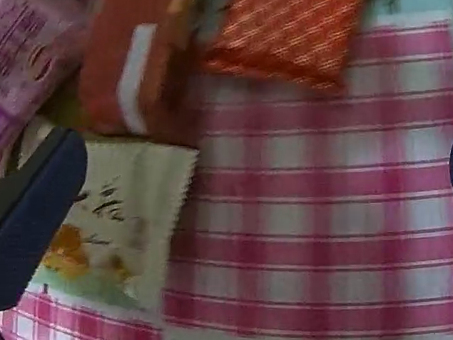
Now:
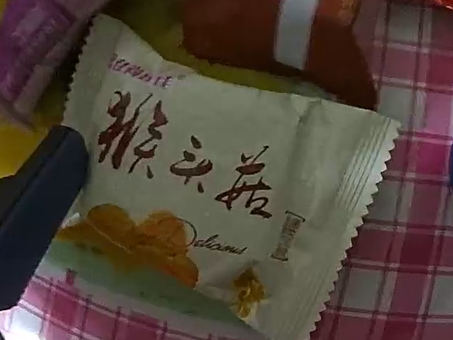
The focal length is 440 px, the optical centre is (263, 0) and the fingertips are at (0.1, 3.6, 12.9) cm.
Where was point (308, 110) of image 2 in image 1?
[141, 151]
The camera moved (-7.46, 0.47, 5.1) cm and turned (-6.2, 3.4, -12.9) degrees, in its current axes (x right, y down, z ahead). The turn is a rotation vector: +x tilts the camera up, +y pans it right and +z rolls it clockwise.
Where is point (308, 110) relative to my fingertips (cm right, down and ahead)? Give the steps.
Match in image 1: (141, 151)
Lens distortion: too large to triangulate
Estimated depth ≈ 10.2 cm
Right of the camera = (x - centre x) · depth / focal length = (308 - 263) · 10.2 / 440 = 1.0 cm
Down from the camera = (y - centre y) · depth / focal length = (110 - 0) · 10.2 / 440 = 2.5 cm
From the fingertips = (right, down, depth) - fingertips = (1.0, 2.5, 10.2) - (0.1, 3.6, 12.9) = (0.9, -1.1, -2.7) cm
Is that point where the fingertips would close? maybe
